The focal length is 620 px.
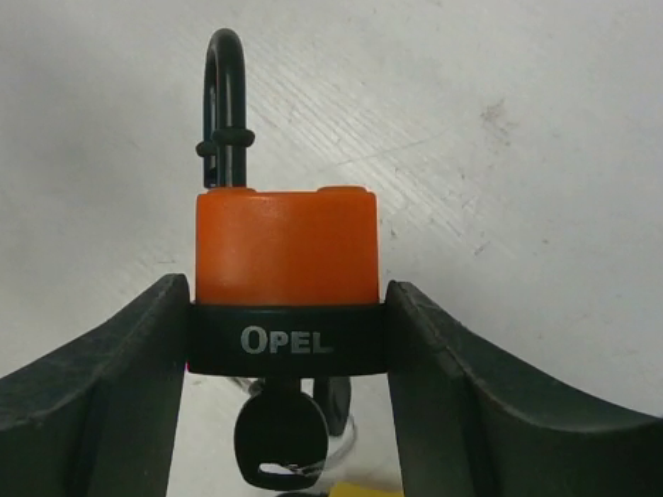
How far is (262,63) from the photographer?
0.284m

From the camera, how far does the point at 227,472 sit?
0.287 metres

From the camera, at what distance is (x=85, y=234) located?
29.5cm

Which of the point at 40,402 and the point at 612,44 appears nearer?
the point at 40,402

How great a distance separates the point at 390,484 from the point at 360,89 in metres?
0.177

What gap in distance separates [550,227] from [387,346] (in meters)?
0.157

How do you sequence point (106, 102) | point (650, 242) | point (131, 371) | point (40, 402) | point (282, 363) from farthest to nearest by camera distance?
point (106, 102)
point (650, 242)
point (282, 363)
point (131, 371)
point (40, 402)

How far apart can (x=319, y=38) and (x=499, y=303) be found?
14.4 centimetres

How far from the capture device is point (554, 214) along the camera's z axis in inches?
10.60

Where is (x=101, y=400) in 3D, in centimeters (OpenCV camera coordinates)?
(-3.1, 2.0, 8.2)

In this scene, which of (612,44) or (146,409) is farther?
(612,44)

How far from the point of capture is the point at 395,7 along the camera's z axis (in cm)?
27.6

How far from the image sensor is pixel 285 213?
0.135 m

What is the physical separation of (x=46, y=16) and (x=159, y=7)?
6.1 cm

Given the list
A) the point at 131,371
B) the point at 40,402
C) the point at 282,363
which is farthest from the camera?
the point at 282,363

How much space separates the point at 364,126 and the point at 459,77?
47mm

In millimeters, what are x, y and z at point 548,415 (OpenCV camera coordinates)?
(24, 18, 70)

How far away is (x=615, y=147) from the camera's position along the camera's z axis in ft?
0.874

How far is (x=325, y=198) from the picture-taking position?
13.7cm

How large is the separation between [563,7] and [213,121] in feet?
0.628

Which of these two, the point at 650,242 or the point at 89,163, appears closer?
the point at 650,242

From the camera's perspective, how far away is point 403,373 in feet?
0.414

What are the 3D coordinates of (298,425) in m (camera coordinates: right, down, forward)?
(-0.008, 0.040, 0.140)
